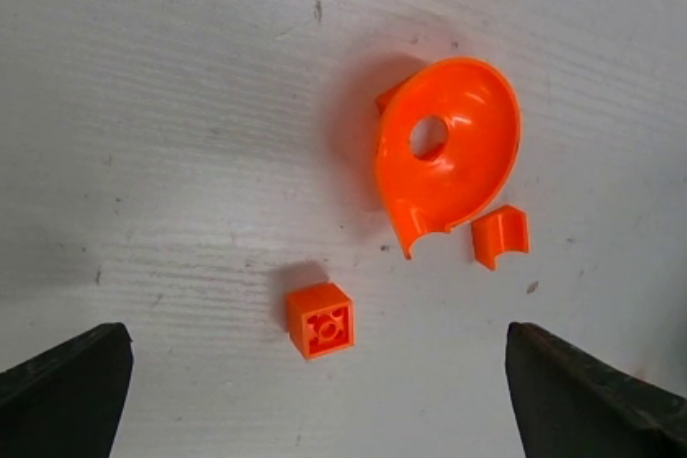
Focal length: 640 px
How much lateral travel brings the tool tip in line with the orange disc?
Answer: Right: 34 millimetres.
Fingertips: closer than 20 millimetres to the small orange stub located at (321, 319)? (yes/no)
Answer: No.
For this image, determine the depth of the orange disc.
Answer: About 181 millimetres.
